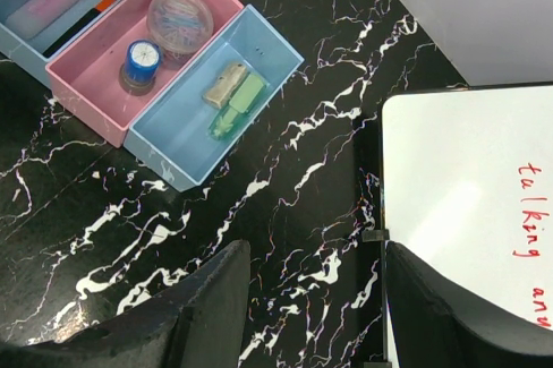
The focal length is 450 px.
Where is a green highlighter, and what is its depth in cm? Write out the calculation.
Location: (243, 100)
Edges: (215, 139), (260, 78)
Apparent size = √((260 − 215)² + (139 − 78)²) = 76 px
True size ≈ 8.4 cm
Distance from the camera = focal length × true size / apparent size = 450 × 8.4 / 76 = 49.7 cm
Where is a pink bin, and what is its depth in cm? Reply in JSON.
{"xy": [84, 71], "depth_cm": 41.2}
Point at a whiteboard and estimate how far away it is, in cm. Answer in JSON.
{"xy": [522, 189], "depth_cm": 49.0}
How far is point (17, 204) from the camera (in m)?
0.38
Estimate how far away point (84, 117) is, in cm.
38.9
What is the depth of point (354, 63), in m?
0.56
